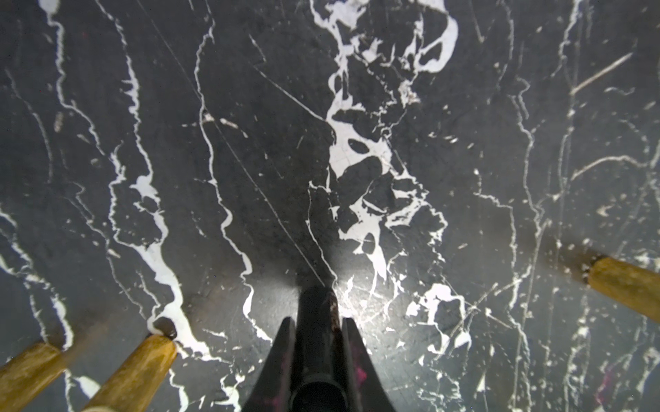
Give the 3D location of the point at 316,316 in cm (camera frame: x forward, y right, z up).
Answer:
(9.0, -0.2, -4.2)

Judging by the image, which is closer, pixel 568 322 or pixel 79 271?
pixel 79 271

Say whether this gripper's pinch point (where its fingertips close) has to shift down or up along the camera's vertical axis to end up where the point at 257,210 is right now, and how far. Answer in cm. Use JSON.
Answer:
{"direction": "up", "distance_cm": 4.7}

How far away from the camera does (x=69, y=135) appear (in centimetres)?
9.3

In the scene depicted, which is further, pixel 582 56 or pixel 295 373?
pixel 582 56

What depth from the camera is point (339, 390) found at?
0.068 m

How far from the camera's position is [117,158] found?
0.095 metres

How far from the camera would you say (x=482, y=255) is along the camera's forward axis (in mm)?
113

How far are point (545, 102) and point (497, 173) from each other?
0.034 meters

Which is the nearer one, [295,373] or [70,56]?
[295,373]

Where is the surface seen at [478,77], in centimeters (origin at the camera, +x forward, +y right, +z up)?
(9.7, 6.5, 4.9)

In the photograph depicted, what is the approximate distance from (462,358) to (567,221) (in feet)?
0.277

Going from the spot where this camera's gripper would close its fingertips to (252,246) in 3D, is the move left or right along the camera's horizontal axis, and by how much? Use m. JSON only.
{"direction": "left", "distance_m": 0.033}

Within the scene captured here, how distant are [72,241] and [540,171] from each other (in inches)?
8.41

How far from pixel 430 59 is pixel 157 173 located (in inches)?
4.80

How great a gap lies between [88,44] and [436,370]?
211 millimetres

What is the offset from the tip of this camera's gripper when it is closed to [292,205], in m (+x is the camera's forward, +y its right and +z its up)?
(0.008, -0.014, 0.049)

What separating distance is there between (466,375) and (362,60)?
16.2cm

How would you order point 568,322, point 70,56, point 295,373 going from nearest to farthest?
point 295,373
point 70,56
point 568,322

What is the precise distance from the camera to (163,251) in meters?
0.104

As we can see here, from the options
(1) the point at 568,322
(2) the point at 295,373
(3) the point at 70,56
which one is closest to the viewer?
(2) the point at 295,373

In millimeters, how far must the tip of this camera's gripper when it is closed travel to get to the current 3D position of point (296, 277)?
26

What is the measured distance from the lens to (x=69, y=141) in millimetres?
93

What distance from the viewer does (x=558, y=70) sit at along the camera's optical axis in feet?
0.321

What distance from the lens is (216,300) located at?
0.111m

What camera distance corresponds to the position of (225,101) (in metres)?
0.093

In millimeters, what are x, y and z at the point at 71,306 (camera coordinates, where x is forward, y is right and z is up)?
(107, -117, -46)
